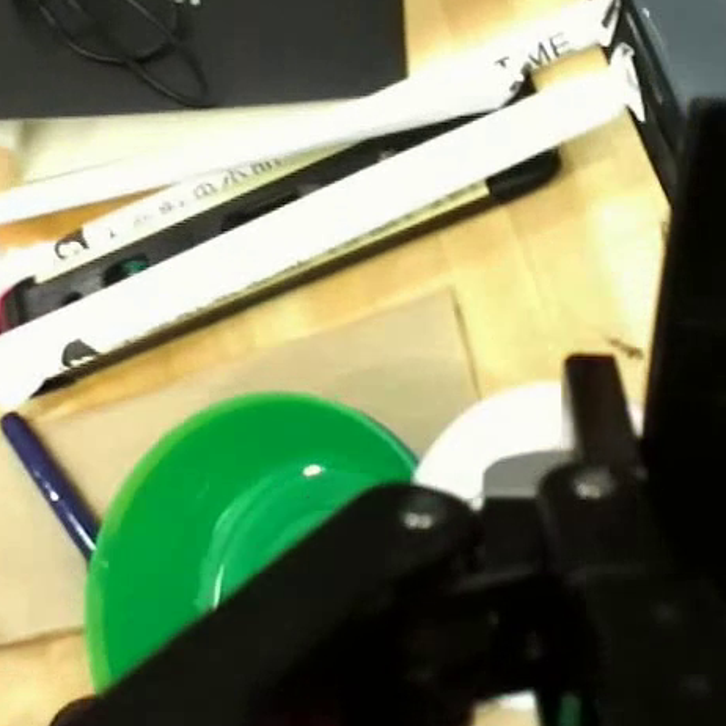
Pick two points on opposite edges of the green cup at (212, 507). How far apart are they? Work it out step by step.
True size ≈ 10.1 cm
Opposite edges: (86, 595), (353, 410)
Apparent size = sqrt((353 - 86)^2 + (595 - 410)^2) = 325 px
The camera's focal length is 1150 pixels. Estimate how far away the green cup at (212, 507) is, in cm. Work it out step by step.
Depth = focal length * true size / apparent size = 1150 * 10.1 / 325 = 35.7 cm
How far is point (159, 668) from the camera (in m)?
0.095
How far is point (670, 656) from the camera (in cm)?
9.1
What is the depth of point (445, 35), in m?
0.428
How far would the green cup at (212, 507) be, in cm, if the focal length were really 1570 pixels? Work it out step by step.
Depth = focal length * true size / apparent size = 1570 * 10.1 / 325 = 48.8 cm
